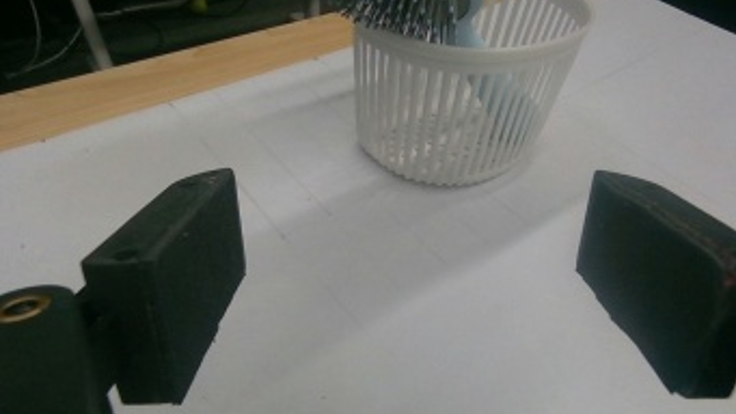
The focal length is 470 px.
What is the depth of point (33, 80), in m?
1.42
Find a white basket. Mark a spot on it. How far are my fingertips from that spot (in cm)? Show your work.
Where the fingertips would meet: pixel (409, 208), depth ≈ 10.8 cm
White basket: pixel (454, 102), depth ≈ 23.8 cm
Forward = object depth - fingertip depth = 23.8 - 10.8 = 13.0 cm
Right of the fingertips ≈ 2.8 cm
Down from the fingertips ≈ -6.0 cm
Distance = √(forward² + right² + down²) = √(13.0² + 2.8² + (-6.0)²) = 14.6 cm
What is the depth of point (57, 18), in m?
1.49
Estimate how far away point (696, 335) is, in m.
0.08
